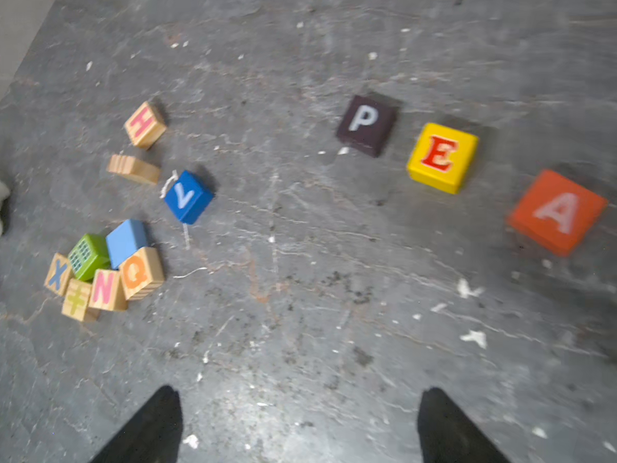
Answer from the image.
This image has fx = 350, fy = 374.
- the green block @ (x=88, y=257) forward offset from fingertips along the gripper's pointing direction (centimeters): 18.2
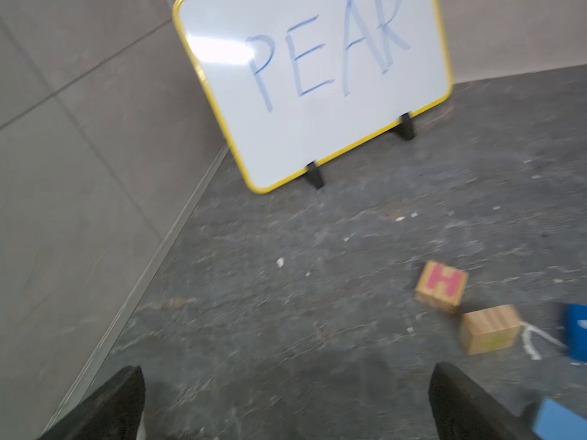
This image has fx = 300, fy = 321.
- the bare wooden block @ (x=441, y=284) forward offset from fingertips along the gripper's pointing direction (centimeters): 12.1
